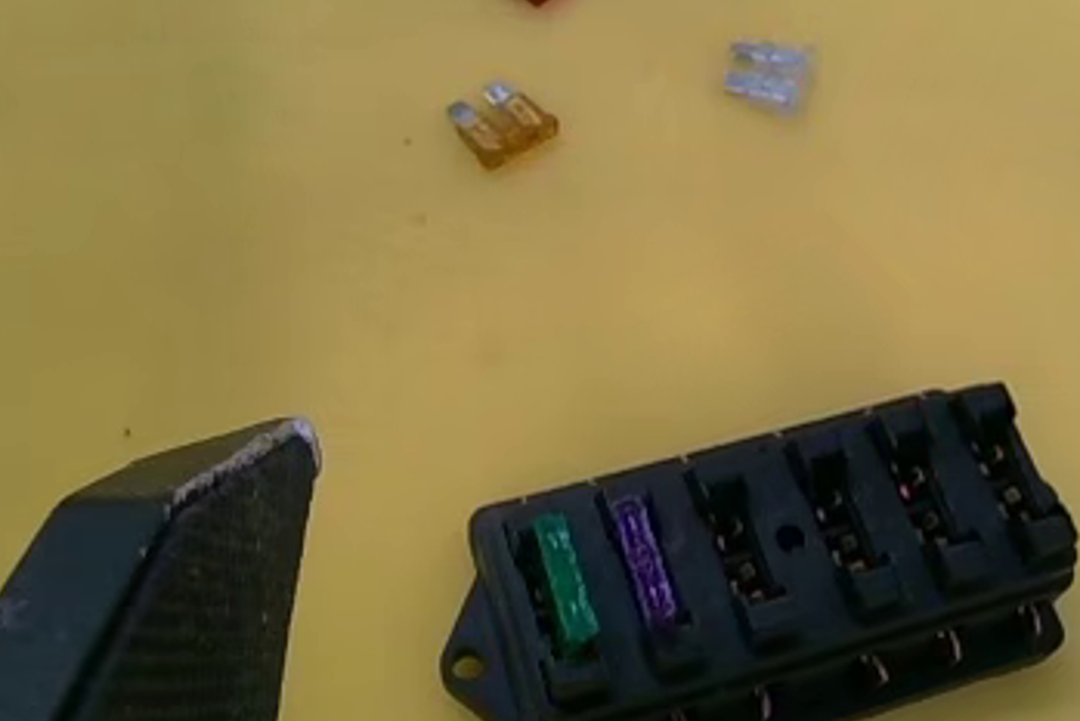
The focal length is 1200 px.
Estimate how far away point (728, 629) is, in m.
0.180
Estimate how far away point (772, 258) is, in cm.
24.5
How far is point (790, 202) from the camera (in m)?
0.252
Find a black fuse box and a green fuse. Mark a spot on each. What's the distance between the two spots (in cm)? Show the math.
Black fuse box: pixel (682, 614), depth ≈ 17.7 cm
Green fuse: pixel (552, 530), depth ≈ 17.8 cm
Offset across the image ≈ 2.3 cm
Depth offset = 17.8 − 17.7 = 0.1 cm
Total distance = √(offset across the image² + depth offset²) = √(2.3² + 0.1²) = 2.3 cm
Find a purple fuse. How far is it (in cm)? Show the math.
Pixel: (629, 512)
Edges: (625, 500), (667, 629)
Size in the image = √((667 − 625)² + (629 − 500)²) = 136 px
True size ≈ 2.0 cm
Distance from the camera = focal length × true size ÷ size in the image = 1200 × 2.0 ÷ 136 = 17.6 cm
